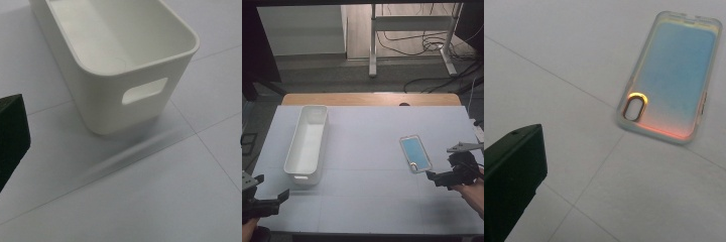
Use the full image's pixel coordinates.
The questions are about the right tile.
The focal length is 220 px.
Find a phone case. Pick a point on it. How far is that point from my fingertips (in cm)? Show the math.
Where the fingertips would meet: at (650, 133), depth ≈ 11.2 cm
Phone case: at (677, 64), depth ≈ 23.4 cm
Forward = object depth − fingertip depth = 23.4 − 11.2 = 12.2 cm
Right of the fingertips ≈ 3.8 cm
Down from the fingertips ≈ -6.6 cm
Total distance = √(forward² + right² + down²) = √(12.2² + 3.8² + (-6.6)²) = 14.4 cm
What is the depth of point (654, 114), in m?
0.212
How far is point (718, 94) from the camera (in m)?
0.216
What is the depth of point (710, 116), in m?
0.207
